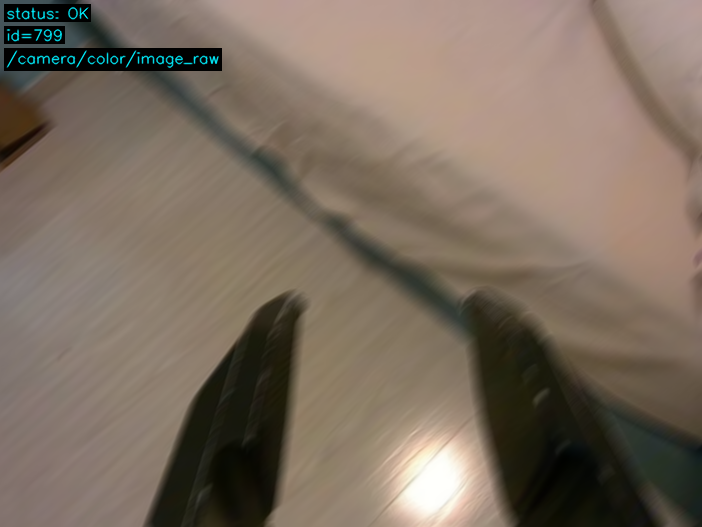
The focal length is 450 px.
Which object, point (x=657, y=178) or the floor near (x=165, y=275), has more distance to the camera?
the floor near (x=165, y=275)

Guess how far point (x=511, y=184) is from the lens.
34.0cm

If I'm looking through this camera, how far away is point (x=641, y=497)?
6.1cm

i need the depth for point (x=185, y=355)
86.2cm

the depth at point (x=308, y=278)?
86.1cm

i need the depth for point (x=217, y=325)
87.1cm

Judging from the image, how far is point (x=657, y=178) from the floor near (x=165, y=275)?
91.2cm

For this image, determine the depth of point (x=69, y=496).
82.0cm

